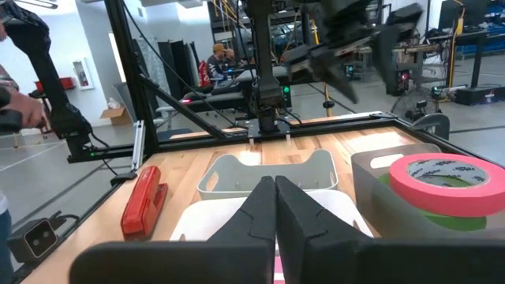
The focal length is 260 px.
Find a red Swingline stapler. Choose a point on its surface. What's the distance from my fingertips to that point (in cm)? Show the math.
Where the fingertips would meet: pixel (276, 187), depth ≈ 10.9 cm
Red Swingline stapler: pixel (143, 209), depth ≈ 40.2 cm
Ahead = object depth − fingertip depth = 40.2 − 10.9 = 29.3 cm
Right of the fingertips ≈ -18.1 cm
Down from the fingertips ≈ 8.5 cm
Straight-line distance = √(ahead² + right² + down²) = √(29.3² + (-18.1)² + 8.5²) = 35.5 cm
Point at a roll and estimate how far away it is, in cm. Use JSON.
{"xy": [476, 200], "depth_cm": 26.2}
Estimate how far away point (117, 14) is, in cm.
66.1
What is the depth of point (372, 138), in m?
0.67
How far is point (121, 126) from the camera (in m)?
4.42
